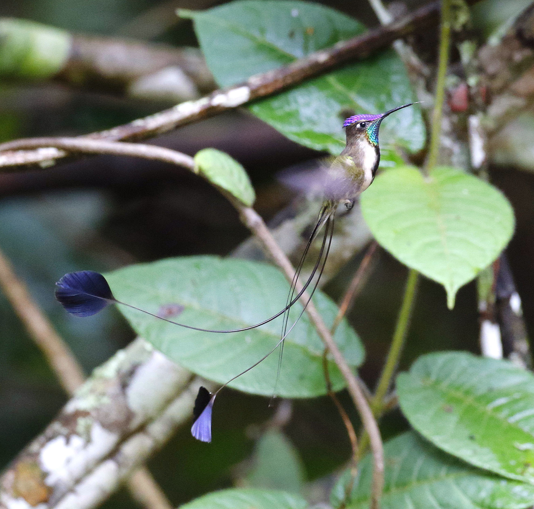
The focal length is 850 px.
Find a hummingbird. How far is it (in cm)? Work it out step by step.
Position in the image: (333, 190)
Edges: (82, 316), (413, 102)
Apparent size = √((413 − 82)² + (316 − 102)²) = 394 px
Physical size ≈ 13.5 cm
Distance = focal length × physical size ÷ apparent size = 850 × 13.5 ÷ 394 = 29.1 cm
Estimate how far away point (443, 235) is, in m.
0.414
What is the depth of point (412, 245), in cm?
40.5
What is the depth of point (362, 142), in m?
0.295
